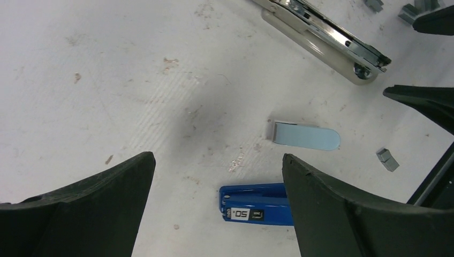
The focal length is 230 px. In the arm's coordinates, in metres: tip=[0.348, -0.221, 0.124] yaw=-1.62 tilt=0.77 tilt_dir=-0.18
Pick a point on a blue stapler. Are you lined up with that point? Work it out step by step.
Blue stapler: at (252, 203)
Going straight down, the gripper lands at: (209, 133)
Error right in the image ~ 0.042 m
Error up in the image ~ -0.069 m
Image right, in the arm's axes = (cos(yaw), sin(yaw)) = (cos(-1.62), sin(-1.62)) = (-0.049, -0.999)
Image up, in the arm's axes = (-sin(yaw), cos(yaw)) = (0.999, -0.049)
Move = error right * image right + error up * image up = 0.042 * (-0.049, -0.999) + (-0.069) * (0.999, -0.049) = (-0.071, -0.039) m
New position = tip + move = (0.348, -0.221) + (-0.071, -0.039) = (0.277, -0.260) m
Distance to move = sqrt((-0.071)**2 + (-0.039)**2) = 0.081 m
Lined up (within 0.02 m)? 0.081 >= 0.02, so no
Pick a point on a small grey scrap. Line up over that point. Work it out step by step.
Small grey scrap: at (386, 159)
Going straight down, the gripper lands at: (209, 133)
Error right in the image ~ 0.222 m
Error up in the image ~ -0.033 m
Image right, in the arm's axes = (cos(yaw), sin(yaw)) = (cos(-1.62), sin(-1.62)) = (-0.049, -0.999)
Image up, in the arm's axes = (-sin(yaw), cos(yaw)) = (0.999, -0.049)
Move = error right * image right + error up * image up = 0.222 * (-0.049, -0.999) + (-0.033) * (0.999, -0.049) = (-0.044, -0.220) m
New position = tip + move = (0.348, -0.221) + (-0.044, -0.220) = (0.304, -0.441) m
Distance to move = sqrt((-0.044)**2 + (-0.220)**2) = 0.224 m
Lined up before the move (within 0.02 m)? 0.224 >= 0.02, so no
